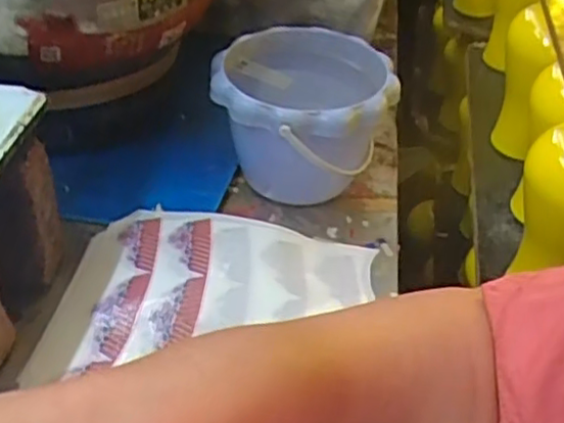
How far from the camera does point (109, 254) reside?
56.2cm

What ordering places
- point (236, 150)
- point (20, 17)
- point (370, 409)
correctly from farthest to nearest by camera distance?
point (236, 150) > point (20, 17) > point (370, 409)

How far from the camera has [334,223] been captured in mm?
624

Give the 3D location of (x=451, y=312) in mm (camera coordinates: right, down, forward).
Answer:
(77, 46, 316)

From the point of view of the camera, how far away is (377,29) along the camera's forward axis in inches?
41.63

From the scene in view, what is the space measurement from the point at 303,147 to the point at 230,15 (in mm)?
382

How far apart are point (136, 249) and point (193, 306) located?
3.03 inches

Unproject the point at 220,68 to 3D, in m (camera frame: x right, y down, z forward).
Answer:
(-0.050, -0.116, 0.568)

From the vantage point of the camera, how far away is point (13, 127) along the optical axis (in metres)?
0.464

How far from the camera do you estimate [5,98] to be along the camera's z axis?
0.484m

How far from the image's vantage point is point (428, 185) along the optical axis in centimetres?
124.0

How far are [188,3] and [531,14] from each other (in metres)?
0.480

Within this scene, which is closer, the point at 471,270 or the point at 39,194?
the point at 39,194

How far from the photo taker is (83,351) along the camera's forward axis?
49.8 cm

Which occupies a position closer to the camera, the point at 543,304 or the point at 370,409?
the point at 370,409

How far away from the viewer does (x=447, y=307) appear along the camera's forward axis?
32.2 centimetres

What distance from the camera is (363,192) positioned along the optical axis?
669 mm

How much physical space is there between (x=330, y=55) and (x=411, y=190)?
0.542 m

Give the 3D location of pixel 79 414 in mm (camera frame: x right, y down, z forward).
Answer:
(-50, 50, 171)

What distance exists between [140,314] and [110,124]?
0.207 meters

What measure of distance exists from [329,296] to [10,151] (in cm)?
25.9

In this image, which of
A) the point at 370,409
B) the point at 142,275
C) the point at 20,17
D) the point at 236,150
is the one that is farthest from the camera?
the point at 236,150

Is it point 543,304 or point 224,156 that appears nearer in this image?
point 543,304
